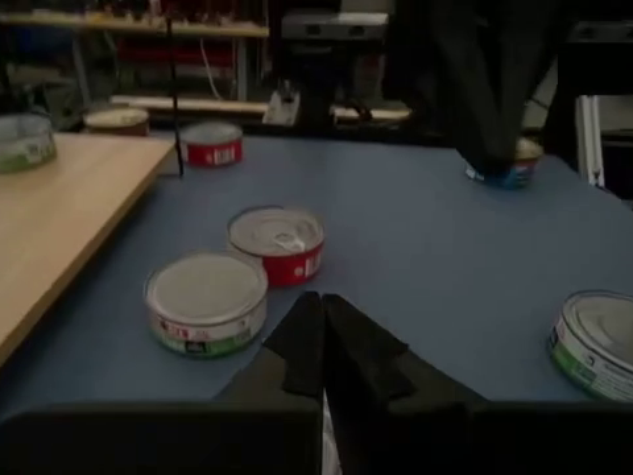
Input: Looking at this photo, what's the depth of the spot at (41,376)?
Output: Close to 251 mm.
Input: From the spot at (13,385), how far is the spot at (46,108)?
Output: I'd say 2330 mm.
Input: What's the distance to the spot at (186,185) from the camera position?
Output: 492 mm from the camera.
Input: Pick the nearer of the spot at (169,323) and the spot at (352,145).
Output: Looks like the spot at (169,323).
